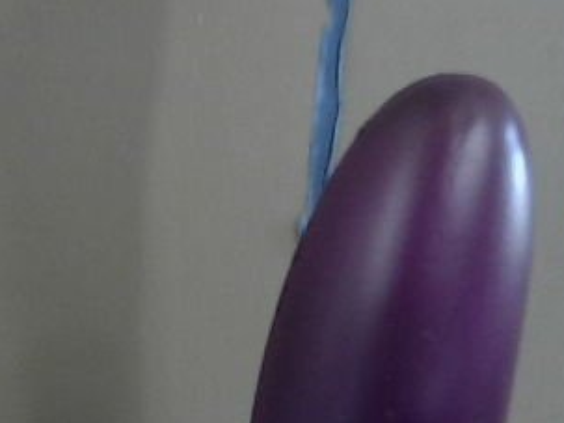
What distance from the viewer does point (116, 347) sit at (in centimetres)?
28.4

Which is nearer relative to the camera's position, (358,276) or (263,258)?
(358,276)

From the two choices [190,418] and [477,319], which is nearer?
[477,319]

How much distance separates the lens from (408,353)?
0.436 feet

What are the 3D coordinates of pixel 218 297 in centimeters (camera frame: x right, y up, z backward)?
(-2.1, -2.9, -29.3)

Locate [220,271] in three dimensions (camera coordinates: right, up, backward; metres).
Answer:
(-0.021, -0.020, -0.294)

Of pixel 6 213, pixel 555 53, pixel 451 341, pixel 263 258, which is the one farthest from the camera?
pixel 555 53

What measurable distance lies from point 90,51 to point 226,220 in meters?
0.072

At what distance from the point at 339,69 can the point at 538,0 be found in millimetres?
87

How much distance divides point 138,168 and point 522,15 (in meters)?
0.157

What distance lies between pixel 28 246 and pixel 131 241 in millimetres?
32

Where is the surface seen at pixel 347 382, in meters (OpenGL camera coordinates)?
(0.010, -0.026, -0.135)

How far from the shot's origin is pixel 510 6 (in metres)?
0.324

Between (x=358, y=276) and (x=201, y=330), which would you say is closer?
(x=358, y=276)

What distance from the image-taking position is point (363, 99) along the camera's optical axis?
0.308m

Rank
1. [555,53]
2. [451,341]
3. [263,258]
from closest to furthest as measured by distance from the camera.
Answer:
1. [451,341]
2. [263,258]
3. [555,53]

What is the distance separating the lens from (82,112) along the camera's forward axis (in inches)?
11.10

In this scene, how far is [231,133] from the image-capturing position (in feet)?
0.969

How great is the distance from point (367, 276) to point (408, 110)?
0.097 ft

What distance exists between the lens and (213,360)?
0.292 metres

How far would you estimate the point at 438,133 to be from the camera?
0.140 m

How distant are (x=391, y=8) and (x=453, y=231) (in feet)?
0.635

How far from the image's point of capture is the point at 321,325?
0.137 m
